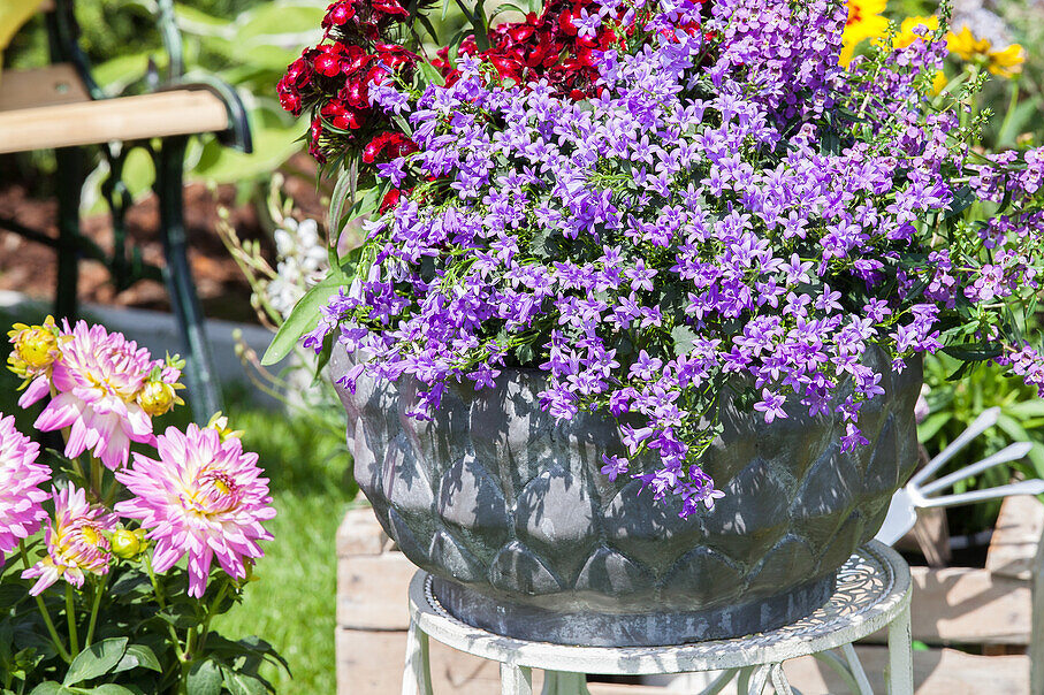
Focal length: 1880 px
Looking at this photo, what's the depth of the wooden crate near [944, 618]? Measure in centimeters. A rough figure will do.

148 cm.

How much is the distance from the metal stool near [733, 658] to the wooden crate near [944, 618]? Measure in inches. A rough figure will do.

15 in.

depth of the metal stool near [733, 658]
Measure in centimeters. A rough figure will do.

114 cm.

